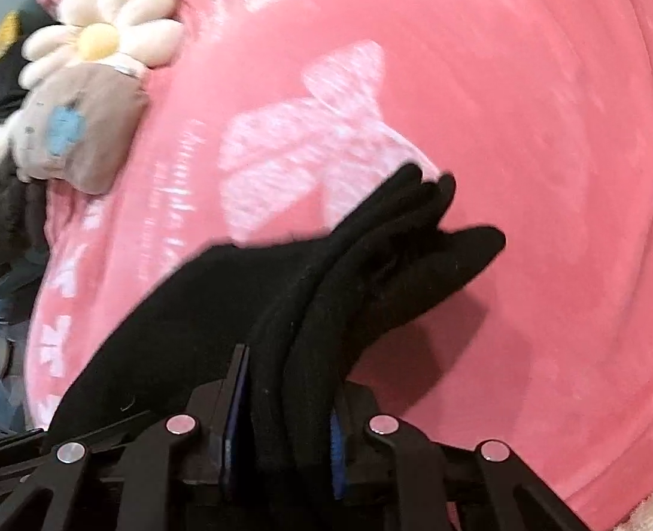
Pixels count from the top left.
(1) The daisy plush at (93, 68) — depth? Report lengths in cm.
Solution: 60.4 cm
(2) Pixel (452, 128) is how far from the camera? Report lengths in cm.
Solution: 30.9 cm
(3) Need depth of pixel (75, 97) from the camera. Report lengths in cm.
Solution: 57.5 cm
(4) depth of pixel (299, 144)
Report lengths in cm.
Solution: 36.9 cm
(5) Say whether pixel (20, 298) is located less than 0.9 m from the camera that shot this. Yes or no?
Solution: no
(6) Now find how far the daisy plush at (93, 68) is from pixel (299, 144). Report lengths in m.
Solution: 0.622 m
